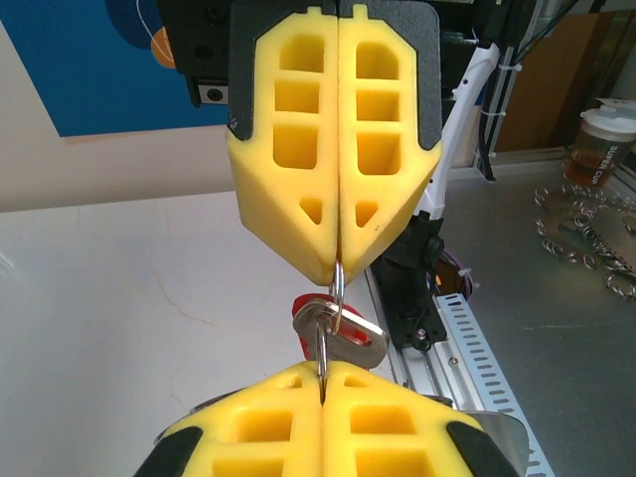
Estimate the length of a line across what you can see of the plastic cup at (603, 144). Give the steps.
Physical span ≈ 13.9 cm
Endpoints: (591, 186), (614, 107)
Span in the image = √((614 - 591)² + (186 - 107)²) = 82 px
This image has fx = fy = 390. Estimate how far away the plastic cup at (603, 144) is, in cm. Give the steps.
Distance = focal length × physical span / span in the image = 390 × 13.9 / 82 = 66.1 cm
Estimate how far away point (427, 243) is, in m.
0.459
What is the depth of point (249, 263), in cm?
61.4
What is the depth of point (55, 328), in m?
0.533
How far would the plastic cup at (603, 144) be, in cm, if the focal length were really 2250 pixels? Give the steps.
Distance = focal length × physical span / span in the image = 2250 × 13.9 / 82 = 381.4 cm
